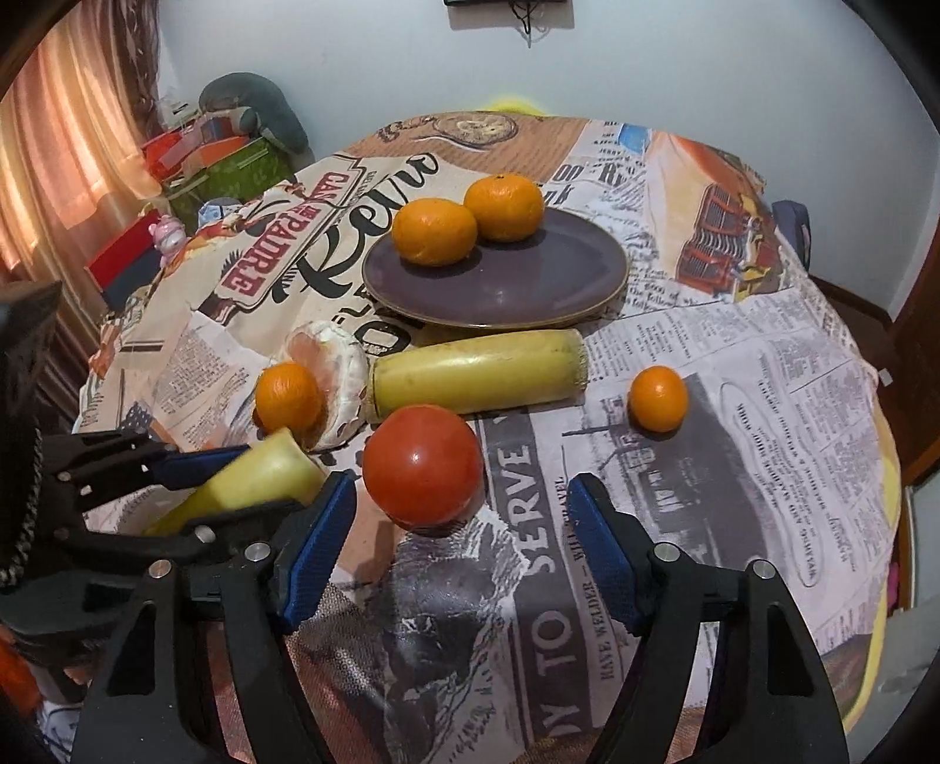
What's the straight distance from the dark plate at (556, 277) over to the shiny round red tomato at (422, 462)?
Around 0.179 meters, point to point.
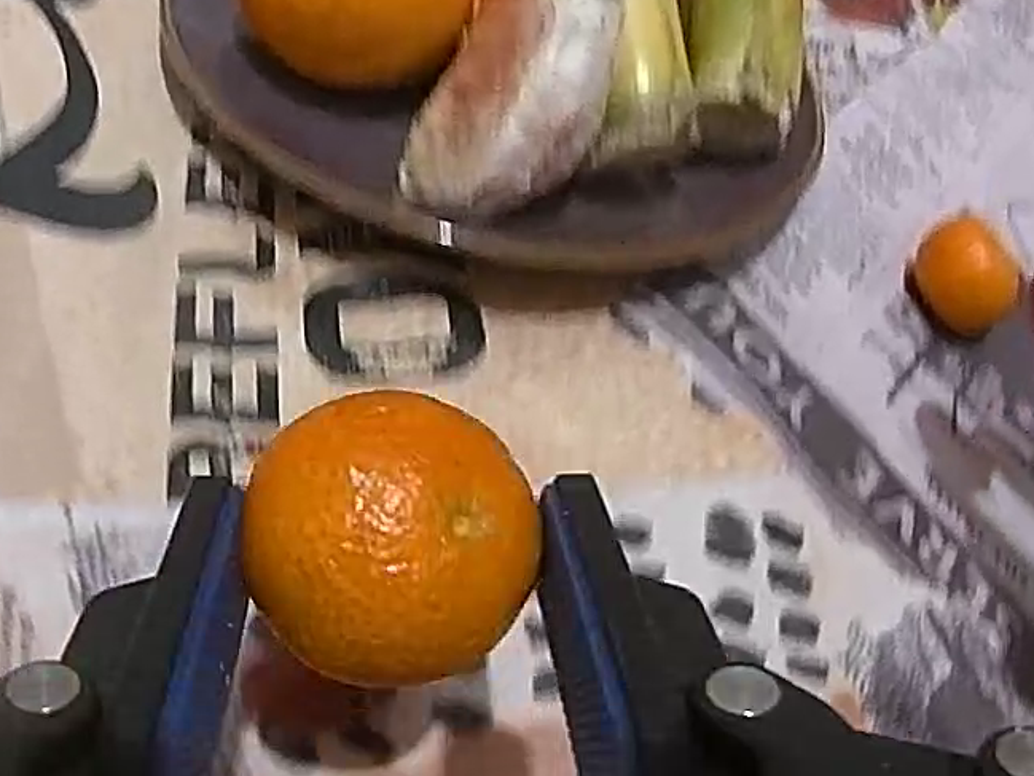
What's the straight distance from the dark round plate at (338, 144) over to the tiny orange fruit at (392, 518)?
Around 0.150 meters, point to point.
